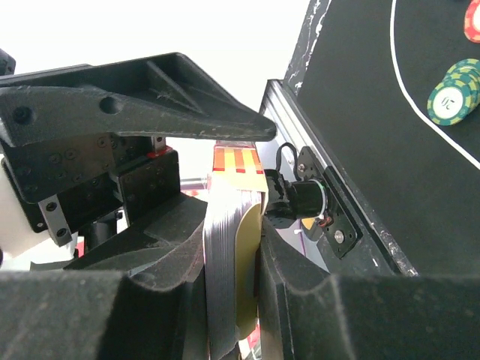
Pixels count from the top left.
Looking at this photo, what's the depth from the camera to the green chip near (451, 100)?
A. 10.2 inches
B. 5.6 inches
A.
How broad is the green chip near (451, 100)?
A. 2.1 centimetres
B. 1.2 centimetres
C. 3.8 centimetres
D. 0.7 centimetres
C.
